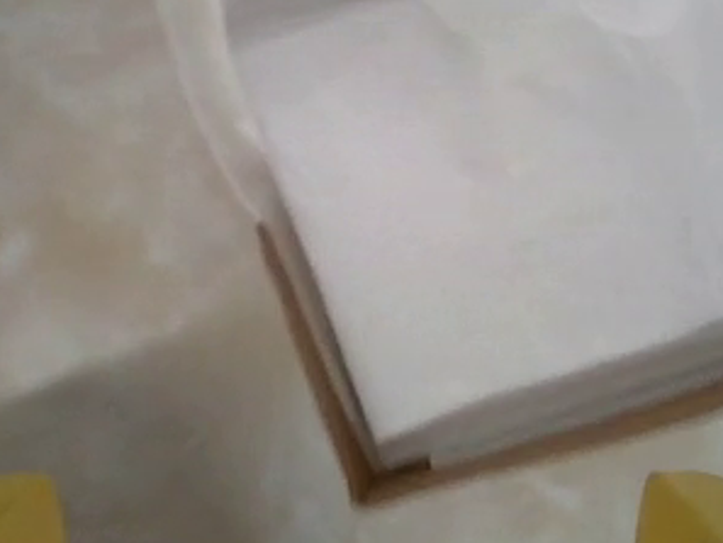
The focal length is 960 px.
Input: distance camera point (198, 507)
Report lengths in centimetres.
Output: 26.9 centimetres.
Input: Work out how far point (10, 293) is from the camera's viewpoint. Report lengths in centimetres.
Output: 27.6 centimetres.
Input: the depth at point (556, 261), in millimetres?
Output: 195 millimetres.
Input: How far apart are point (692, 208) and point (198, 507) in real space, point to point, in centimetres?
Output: 15.6 centimetres.
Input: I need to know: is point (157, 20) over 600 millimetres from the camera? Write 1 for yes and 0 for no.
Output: 0
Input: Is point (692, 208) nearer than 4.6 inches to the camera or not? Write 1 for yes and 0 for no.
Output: 0
